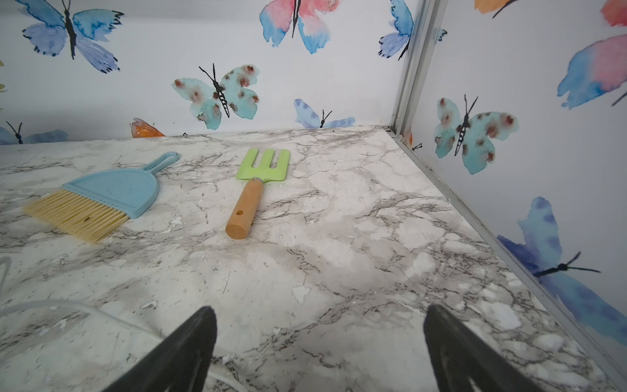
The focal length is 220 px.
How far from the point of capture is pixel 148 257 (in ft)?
0.712

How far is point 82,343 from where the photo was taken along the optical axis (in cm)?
16.3

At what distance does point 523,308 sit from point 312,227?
8.14 inches

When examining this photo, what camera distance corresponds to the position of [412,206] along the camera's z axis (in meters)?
0.290

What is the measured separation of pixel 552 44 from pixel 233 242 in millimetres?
419

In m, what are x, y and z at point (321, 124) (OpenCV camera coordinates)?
(0.014, -0.143, 0.480)

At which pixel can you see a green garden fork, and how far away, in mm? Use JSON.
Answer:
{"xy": [257, 183], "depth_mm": 279}

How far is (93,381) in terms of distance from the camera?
0.147 metres

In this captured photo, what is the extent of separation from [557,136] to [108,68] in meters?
0.652

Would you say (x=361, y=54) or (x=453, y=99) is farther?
(x=361, y=54)

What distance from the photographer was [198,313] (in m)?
0.087

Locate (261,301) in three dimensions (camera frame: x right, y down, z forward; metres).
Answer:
(-0.046, 0.086, 0.190)

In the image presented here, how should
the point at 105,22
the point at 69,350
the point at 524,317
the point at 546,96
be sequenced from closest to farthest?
1. the point at 69,350
2. the point at 524,317
3. the point at 546,96
4. the point at 105,22

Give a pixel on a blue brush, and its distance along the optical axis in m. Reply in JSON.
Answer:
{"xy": [112, 189], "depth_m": 0.277}

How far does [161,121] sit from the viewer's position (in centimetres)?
42.6

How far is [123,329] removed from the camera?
0.170 meters

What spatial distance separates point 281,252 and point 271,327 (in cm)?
6.8

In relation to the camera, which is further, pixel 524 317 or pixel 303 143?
pixel 303 143

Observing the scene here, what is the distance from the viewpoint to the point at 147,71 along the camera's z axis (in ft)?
1.235
